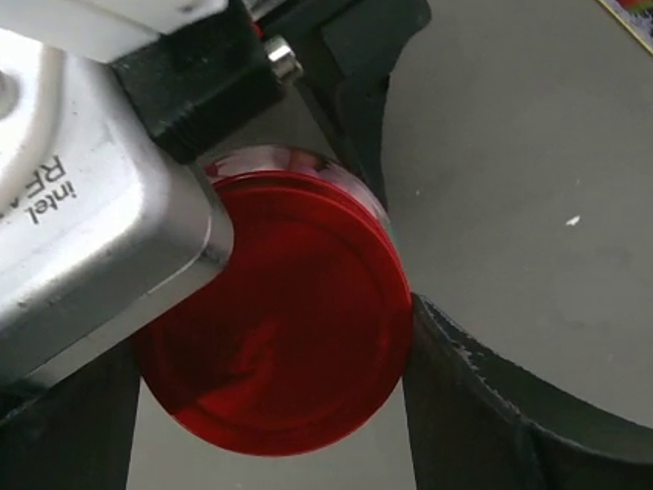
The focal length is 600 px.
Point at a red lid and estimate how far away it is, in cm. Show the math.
Position in the image: (275, 361)
Endpoints: (220, 446), (352, 198)
Size in the image = √((352 − 220)² + (446 − 198)²) = 281 px
Real size ≈ 6.3 cm
Distance from the camera = focal length × real size ÷ size in the image = 600 × 6.3 ÷ 281 = 13.5 cm
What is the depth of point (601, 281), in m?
0.266
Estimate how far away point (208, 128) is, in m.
0.064
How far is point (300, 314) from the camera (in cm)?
12.7
